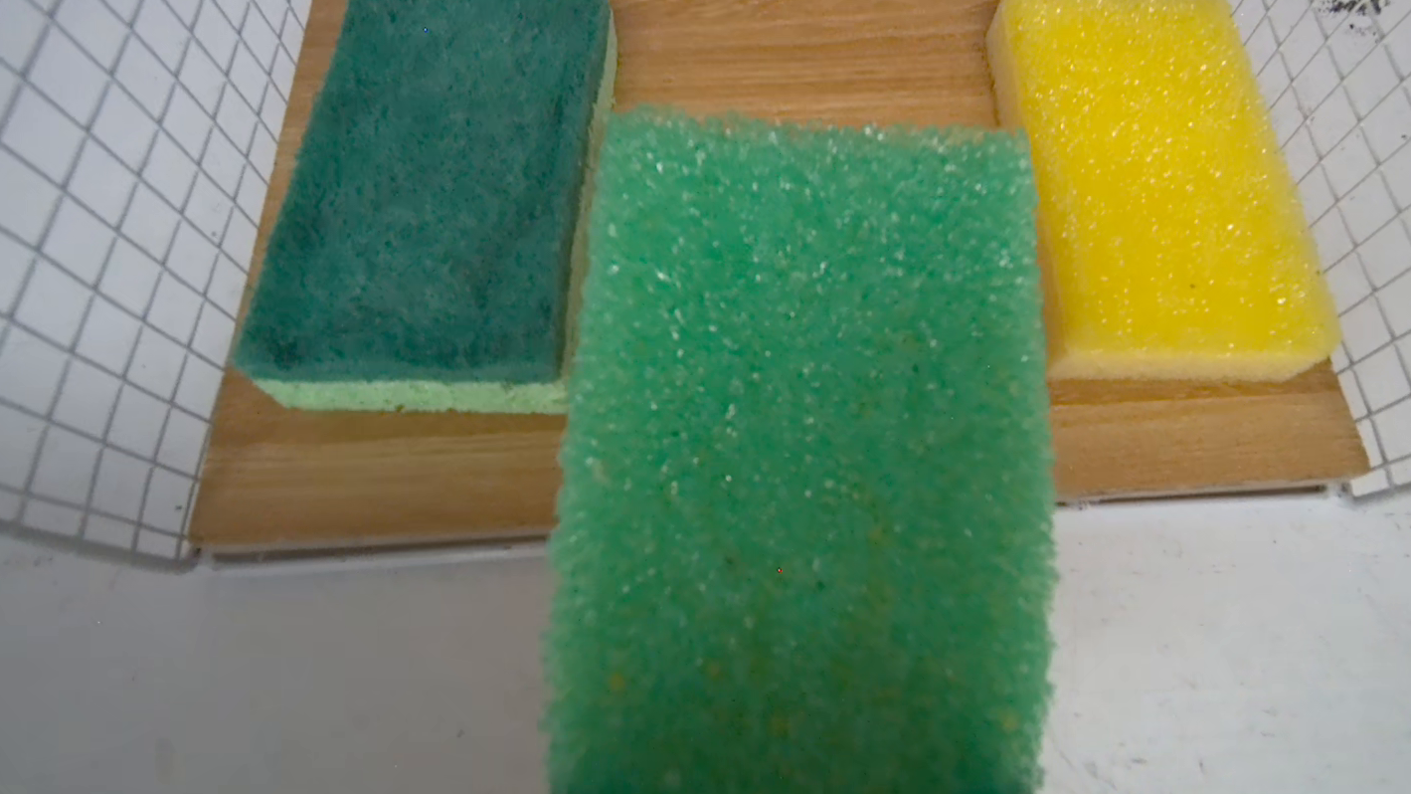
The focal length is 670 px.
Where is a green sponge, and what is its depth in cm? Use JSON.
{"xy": [800, 640], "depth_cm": 8.1}
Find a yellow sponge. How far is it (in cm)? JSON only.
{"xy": [1184, 288], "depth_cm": 16.7}
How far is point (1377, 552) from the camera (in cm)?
18.5
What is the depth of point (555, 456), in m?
0.16
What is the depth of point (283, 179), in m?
0.19
